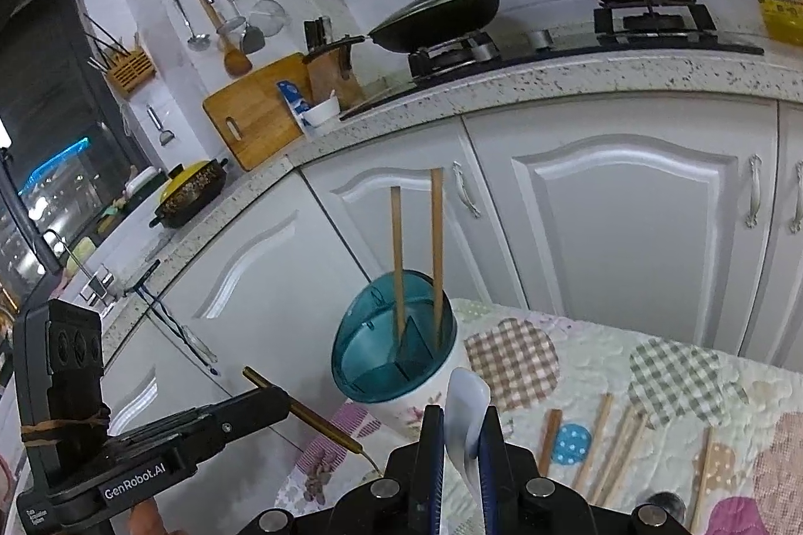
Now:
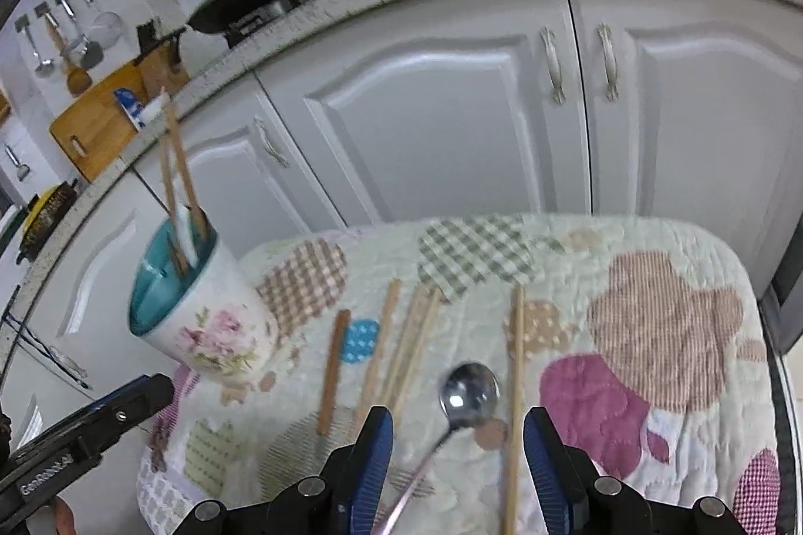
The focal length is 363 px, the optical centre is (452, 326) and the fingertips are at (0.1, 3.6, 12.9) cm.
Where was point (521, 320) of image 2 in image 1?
[708, 460]
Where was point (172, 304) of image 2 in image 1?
[394, 375]
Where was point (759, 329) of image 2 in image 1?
out of view
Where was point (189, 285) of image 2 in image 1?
[426, 368]
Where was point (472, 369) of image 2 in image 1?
[672, 501]
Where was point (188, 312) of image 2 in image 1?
[423, 395]
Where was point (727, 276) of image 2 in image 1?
out of view
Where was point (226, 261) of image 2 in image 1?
[460, 347]
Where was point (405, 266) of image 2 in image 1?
[616, 380]
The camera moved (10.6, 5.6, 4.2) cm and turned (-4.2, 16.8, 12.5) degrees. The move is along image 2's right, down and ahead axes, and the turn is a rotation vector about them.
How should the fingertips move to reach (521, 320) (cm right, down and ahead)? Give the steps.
Same point in image 1: (708, 460)
Lens distortion: too large to triangulate
Depth ≈ 25.0 cm
Right of the camera = (x − centre x) × depth / focal length = (521 − 452) × 25.0 / 363 = 4.8 cm
Down from the camera = (y − centre y) × depth / focal length = (320 − 326) × 25.0 / 363 = -0.4 cm
Offset = (right, down, depth) − fingertips = (4.8, -0.4, 25.0) − (0.1, 3.6, 12.9) = (4.7, -4.0, 12.1) cm
Between the fingers? no
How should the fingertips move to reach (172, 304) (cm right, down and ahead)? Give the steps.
Same point in image 1: (394, 375)
Lens distortion: too large to triangulate
Depth ≈ 20.6 cm
Right of the camera ≈ -20.4 cm
Down from the camera ≈ -1.6 cm
Offset = (right, down, depth) − fingertips = (-20.4, -1.6, 20.6) − (0.1, 3.6, 12.9) = (-20.5, -5.2, 7.7) cm
Between the fingers? no
